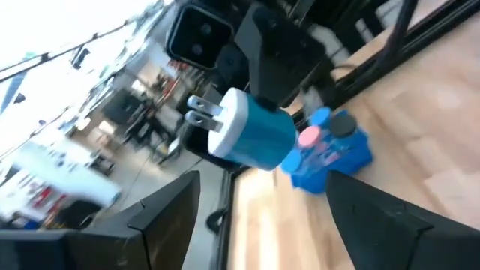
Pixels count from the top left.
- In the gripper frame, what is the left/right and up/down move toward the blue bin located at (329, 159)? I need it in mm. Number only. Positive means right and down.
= [+138, +121]
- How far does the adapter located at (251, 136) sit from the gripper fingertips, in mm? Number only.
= 21
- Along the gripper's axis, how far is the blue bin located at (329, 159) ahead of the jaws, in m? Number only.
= 0.279
